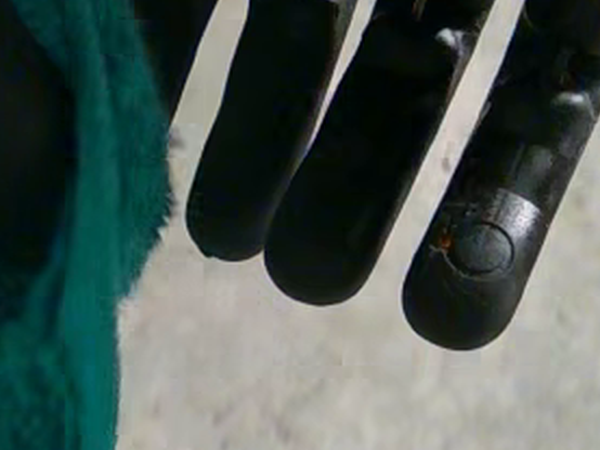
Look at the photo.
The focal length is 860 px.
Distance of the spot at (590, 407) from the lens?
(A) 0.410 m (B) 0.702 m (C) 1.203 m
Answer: B
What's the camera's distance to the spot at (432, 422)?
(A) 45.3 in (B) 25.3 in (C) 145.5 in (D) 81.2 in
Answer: B
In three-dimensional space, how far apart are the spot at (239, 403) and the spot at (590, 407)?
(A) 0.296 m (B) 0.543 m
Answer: A
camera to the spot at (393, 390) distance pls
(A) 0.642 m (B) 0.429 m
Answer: A
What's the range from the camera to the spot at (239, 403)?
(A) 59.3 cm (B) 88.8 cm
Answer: A
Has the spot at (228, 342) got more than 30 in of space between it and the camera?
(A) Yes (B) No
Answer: B
